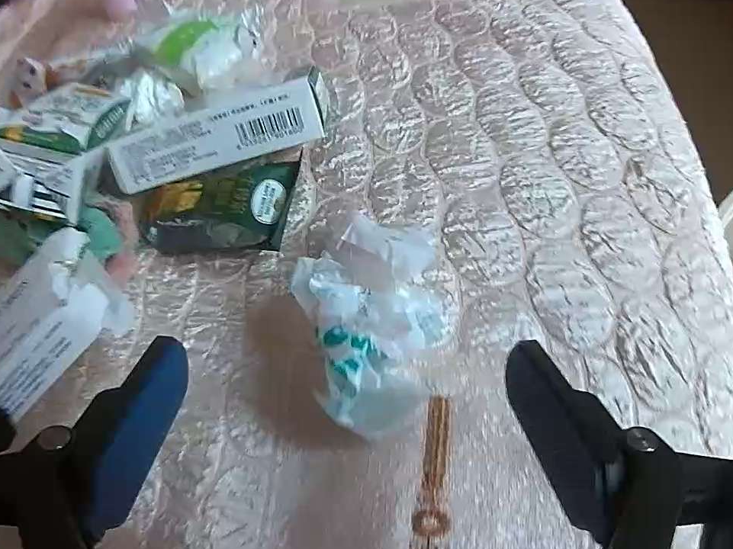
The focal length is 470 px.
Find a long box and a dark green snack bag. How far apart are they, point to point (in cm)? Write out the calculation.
Long box: at (220, 136), depth ≈ 20.0 cm
Dark green snack bag: at (220, 215), depth ≈ 18.3 cm
Gap in the image plane ≈ 3.5 cm
Depth gap = 20.0 - 18.3 = 1.7 cm
Total distance = sqrt(gap in the image plane^2 + depth gap^2) = sqrt(3.5^2 + 1.7^2) = 3.9 cm
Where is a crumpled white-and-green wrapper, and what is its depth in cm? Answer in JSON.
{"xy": [373, 322], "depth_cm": 13.9}
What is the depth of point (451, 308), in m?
0.162
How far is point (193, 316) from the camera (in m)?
0.187
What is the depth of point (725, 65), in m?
0.744
